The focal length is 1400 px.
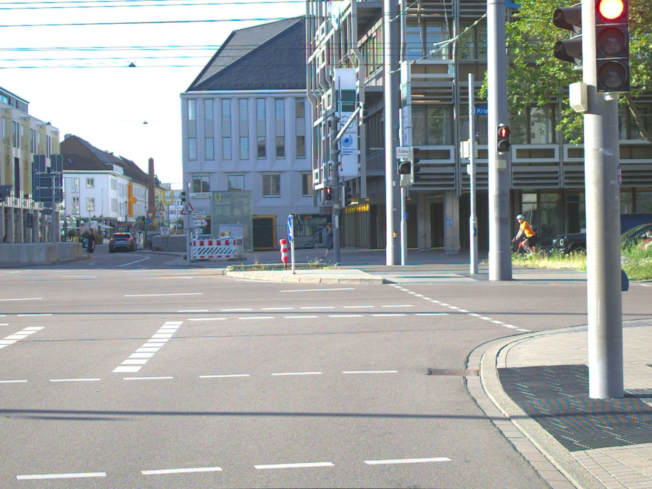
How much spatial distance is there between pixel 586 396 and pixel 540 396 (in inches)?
15.0

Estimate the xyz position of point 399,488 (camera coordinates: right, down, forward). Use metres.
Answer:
(0.42, 1.37, 7.89)

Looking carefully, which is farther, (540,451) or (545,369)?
(545,369)

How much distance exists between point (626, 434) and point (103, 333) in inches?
393

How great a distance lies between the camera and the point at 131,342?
17.1 metres

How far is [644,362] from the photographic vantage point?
14103mm

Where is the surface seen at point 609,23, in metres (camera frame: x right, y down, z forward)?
(12.82, -9.94, 63.18)

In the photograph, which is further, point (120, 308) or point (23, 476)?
point (120, 308)

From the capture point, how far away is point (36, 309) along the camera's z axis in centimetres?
2304

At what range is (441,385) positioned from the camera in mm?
12705

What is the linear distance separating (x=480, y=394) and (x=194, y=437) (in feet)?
10.7

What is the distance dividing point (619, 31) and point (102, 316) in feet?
138

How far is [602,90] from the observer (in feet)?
202

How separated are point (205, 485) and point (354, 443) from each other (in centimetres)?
166

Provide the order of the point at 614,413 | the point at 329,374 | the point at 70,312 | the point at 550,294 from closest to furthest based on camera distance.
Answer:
the point at 614,413
the point at 329,374
the point at 70,312
the point at 550,294

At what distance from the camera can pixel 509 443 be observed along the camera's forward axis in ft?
31.3

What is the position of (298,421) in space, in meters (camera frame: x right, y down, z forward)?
(-0.20, 1.30, 10.34)

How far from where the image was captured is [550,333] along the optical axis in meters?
18.2

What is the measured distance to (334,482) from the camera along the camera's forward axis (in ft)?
26.4

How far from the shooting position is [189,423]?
10.2 m

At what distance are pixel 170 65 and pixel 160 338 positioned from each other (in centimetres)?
2037

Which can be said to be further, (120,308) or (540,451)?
(120,308)

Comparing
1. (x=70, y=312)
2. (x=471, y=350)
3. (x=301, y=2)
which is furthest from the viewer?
(x=301, y=2)
